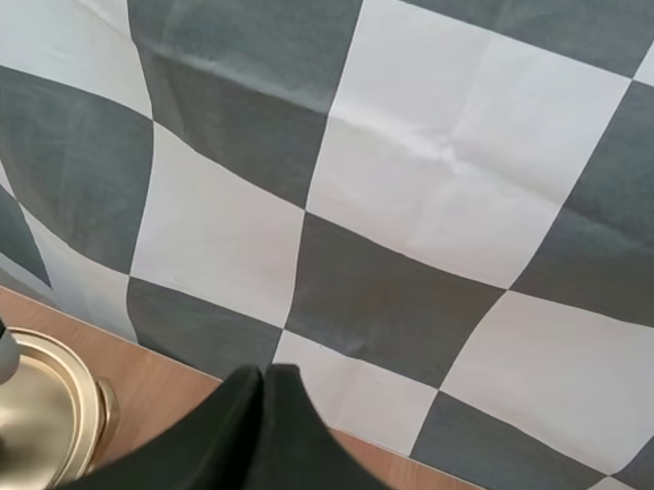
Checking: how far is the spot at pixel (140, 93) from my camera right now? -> 40.7 centimetres
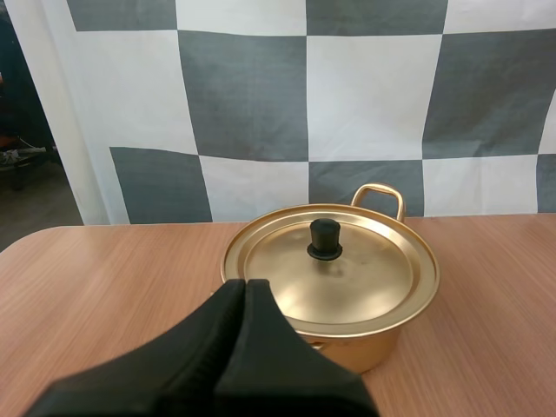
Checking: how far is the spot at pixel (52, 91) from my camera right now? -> 46.0 centimetres
